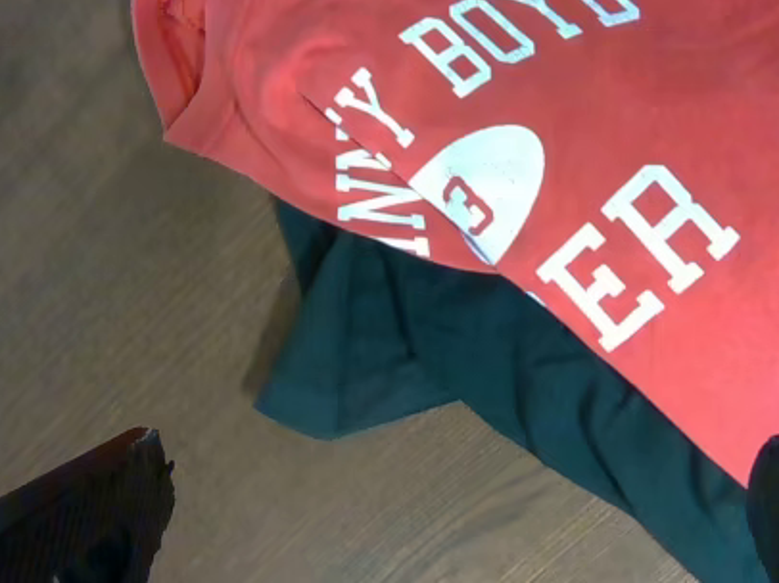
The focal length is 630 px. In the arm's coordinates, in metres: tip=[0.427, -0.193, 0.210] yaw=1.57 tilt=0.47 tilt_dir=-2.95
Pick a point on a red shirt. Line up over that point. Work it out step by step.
Red shirt: at (716, 121)
Going straight down, the gripper lands at: (502, 321)
Error right in the picture ≈ 0.093 m
Error up in the picture ≈ 0.090 m
Picture right, in the arm's axes = (cos(yaw), sin(yaw)) = (cos(1.57), sin(1.57)) = (0.001, 1.000)
Picture up, in the arm's axes = (-sin(yaw), cos(yaw)) = (-1.000, 0.001)
Move = error right * picture right + error up * picture up = 0.093 * (0.001, 1.000) + 0.090 * (-1.000, 0.001) = (-0.090, 0.093) m
Goal = tip + move = (0.427, -0.193) + (-0.090, 0.093) = (0.337, -0.100) m
Distance to move = sqrt((-0.090)^2 + 0.093^2) = 0.129 m
Already lined up (within 0.02 m)? 0.129 >= 0.02, so no
